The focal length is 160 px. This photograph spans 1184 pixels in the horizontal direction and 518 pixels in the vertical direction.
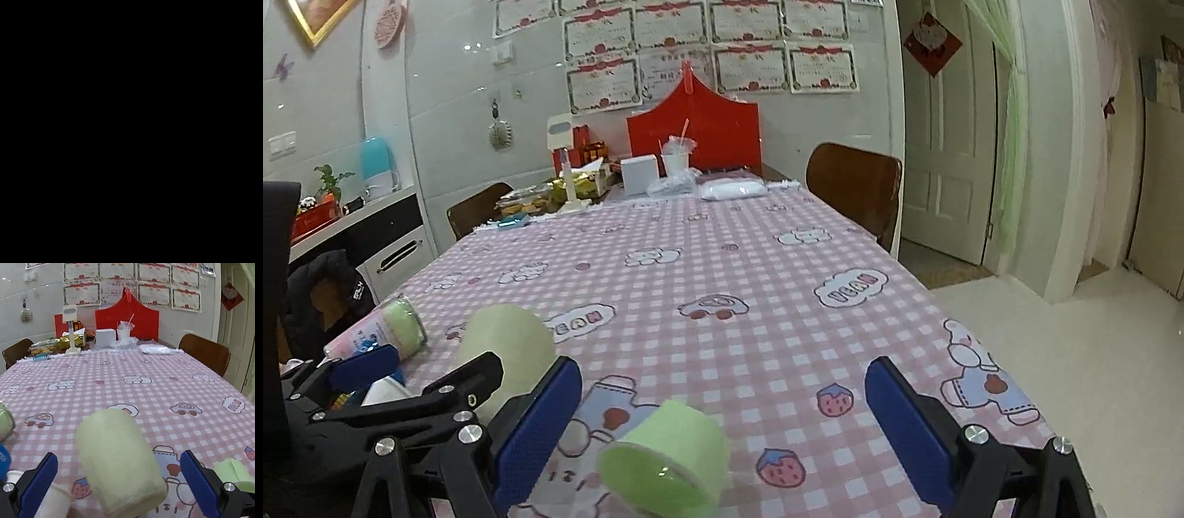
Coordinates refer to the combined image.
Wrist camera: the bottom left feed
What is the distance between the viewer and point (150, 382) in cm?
43.9

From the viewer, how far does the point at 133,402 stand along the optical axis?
1.144 feet

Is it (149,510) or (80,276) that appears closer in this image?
(149,510)

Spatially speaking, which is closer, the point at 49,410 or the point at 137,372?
the point at 49,410

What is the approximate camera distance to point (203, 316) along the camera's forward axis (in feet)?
4.006

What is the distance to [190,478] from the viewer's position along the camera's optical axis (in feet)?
0.295

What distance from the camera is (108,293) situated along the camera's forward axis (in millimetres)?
1057

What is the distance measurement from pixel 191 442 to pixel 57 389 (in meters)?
0.340

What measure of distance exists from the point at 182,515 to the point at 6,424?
0.294 meters

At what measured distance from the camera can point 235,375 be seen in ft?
6.345

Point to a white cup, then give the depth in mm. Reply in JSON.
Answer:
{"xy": [48, 511], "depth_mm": 93}

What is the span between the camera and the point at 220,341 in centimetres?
200.5

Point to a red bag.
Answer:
(127, 316)

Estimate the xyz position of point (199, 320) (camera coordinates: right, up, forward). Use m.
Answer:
(0.628, 0.631, 1.235)

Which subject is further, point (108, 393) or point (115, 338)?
point (115, 338)

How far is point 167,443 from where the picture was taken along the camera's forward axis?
0.241 m

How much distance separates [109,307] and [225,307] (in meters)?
1.794

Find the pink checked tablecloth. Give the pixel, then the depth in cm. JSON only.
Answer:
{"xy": [117, 390], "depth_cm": 39.2}

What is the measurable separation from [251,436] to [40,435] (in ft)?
1.323

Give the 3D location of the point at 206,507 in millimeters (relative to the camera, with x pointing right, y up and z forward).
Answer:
(45, -62, 63)

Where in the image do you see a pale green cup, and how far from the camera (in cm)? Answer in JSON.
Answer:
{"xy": [119, 464], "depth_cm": 12.7}
